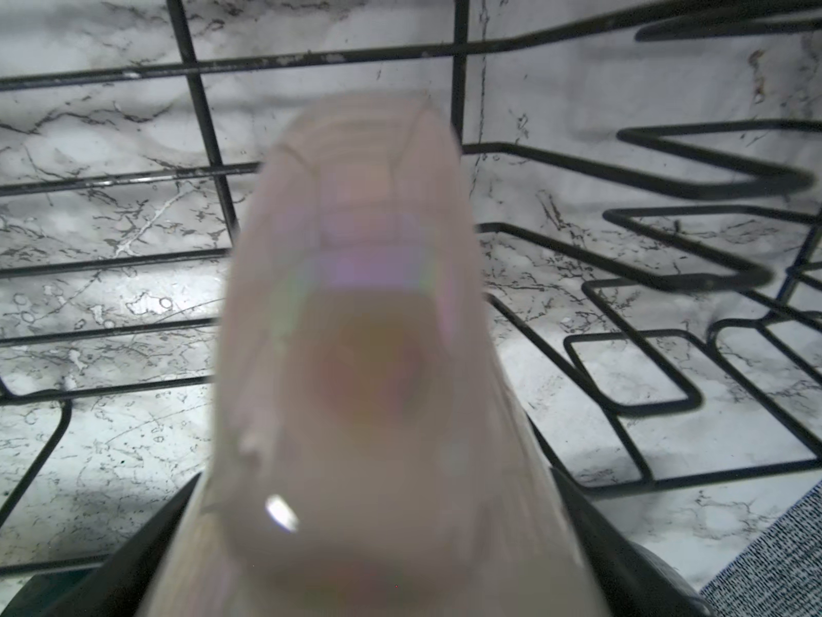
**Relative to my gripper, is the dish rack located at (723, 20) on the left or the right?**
The answer is right.

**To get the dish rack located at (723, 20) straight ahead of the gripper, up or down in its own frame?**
Move the gripper up.

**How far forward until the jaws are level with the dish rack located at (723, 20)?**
Approx. 3.4 inches.

